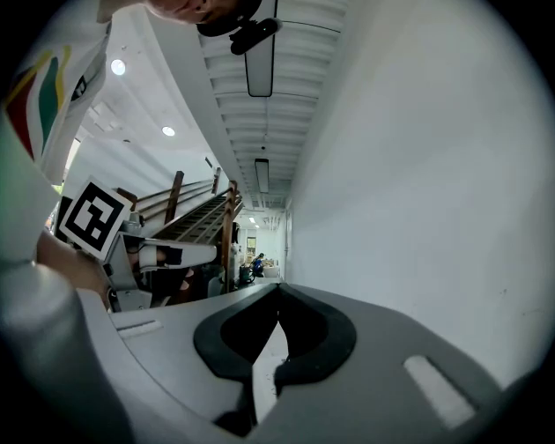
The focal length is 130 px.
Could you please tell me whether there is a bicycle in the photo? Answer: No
Give an estimate of the distance between the spot at (233, 247) and the wooden staircase rail at pixel (228, 227). Report lengths in m. Answer: About 0.67 m.
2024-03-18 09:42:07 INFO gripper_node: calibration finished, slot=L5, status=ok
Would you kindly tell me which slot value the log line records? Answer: L5
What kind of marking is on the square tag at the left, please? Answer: A black-and-white blocky marker pattern
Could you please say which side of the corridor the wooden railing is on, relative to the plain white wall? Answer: To the left of the wall
